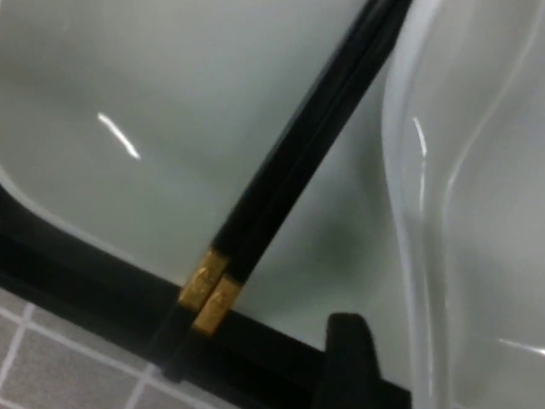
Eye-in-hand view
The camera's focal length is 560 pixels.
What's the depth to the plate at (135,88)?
161mm
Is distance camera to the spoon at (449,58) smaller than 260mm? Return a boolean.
True
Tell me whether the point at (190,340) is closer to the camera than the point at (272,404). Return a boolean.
True
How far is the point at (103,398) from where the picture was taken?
217mm
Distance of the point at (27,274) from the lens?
187mm
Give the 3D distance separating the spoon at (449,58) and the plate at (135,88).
87mm
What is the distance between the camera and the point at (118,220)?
164mm
